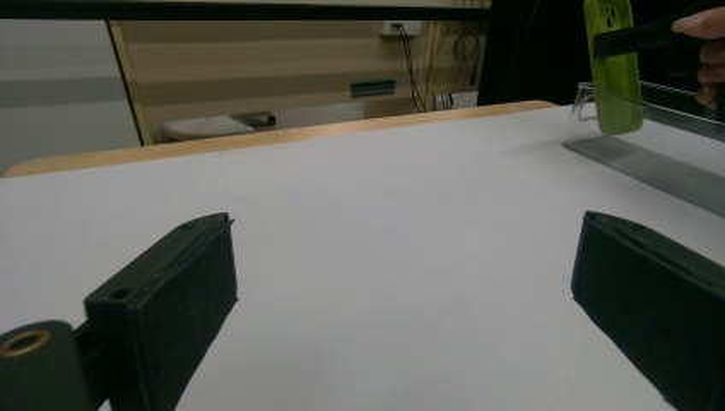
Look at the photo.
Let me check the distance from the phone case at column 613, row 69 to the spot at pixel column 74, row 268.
My estimate is 50.5 centimetres.
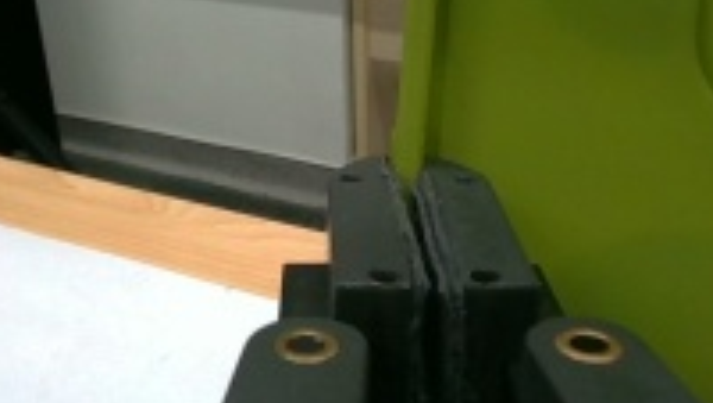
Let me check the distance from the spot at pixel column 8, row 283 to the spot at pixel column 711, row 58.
My estimate is 42.2 centimetres.
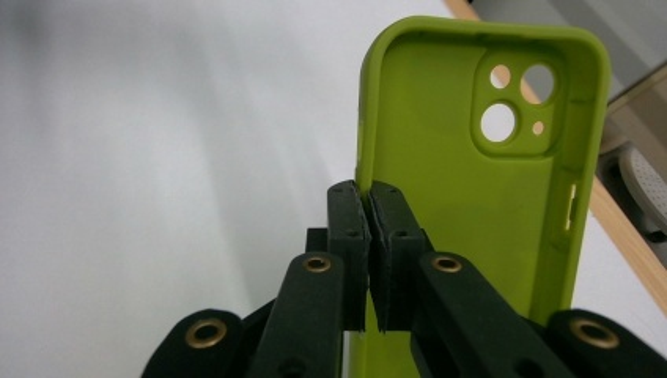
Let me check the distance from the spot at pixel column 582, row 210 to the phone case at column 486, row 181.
My estimate is 2.7 centimetres.
